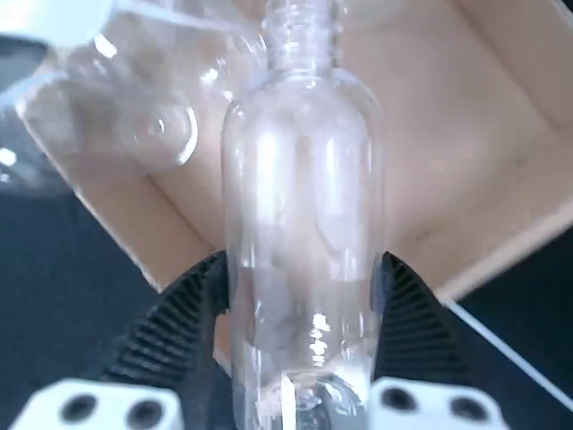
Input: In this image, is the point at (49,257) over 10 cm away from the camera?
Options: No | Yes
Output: Yes
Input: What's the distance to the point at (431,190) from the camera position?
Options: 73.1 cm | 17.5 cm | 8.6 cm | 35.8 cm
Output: 17.5 cm
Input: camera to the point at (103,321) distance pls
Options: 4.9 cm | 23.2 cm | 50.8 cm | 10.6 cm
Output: 23.2 cm
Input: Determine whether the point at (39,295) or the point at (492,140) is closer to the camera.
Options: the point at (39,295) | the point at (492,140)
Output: the point at (492,140)
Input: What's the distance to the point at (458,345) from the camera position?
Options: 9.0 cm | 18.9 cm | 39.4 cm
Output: 9.0 cm
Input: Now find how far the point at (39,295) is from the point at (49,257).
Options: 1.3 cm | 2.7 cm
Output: 2.7 cm
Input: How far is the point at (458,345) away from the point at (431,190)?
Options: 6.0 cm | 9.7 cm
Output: 9.7 cm
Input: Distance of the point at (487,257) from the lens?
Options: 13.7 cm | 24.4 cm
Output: 13.7 cm
